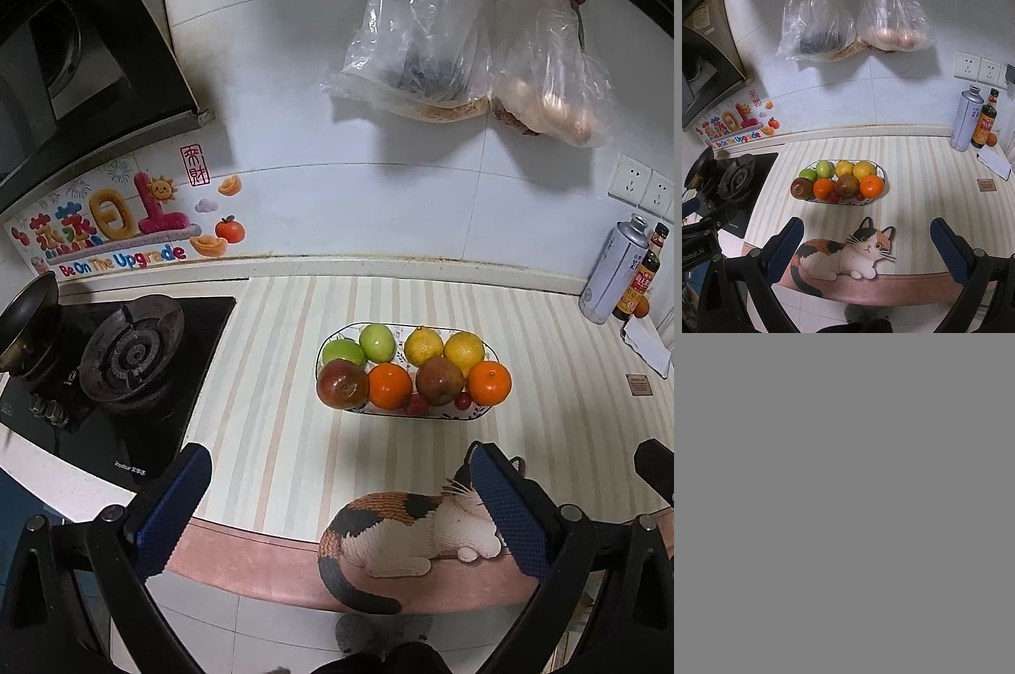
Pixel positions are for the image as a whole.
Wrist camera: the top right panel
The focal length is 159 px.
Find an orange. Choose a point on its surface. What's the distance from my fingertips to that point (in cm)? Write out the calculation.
Where the fingertips would meet: pixel (867, 217), depth ~ 12.9 cm
Orange: pixel (871, 186), depth ~ 39.2 cm
Ahead = object depth - fingertip depth = 39.2 - 12.9 = 26.3 cm
Right of the fingertips ~ 1.2 cm
Down from the fingertips ~ -0.5 cm
Total distance = sqrt(ahead**2 + right**2 + down**2) = sqrt(26.3**2 + 1.2**2 + (-0.5)**2) = 26.3 cm
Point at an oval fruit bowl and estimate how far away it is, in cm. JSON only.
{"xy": [881, 171], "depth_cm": 46.8}
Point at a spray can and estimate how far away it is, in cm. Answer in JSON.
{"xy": [966, 120], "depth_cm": 41.3}
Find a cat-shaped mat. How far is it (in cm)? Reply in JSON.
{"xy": [842, 253], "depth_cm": 36.3}
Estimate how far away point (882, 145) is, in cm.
57.4
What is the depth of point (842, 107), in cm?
52.5
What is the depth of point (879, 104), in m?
0.509
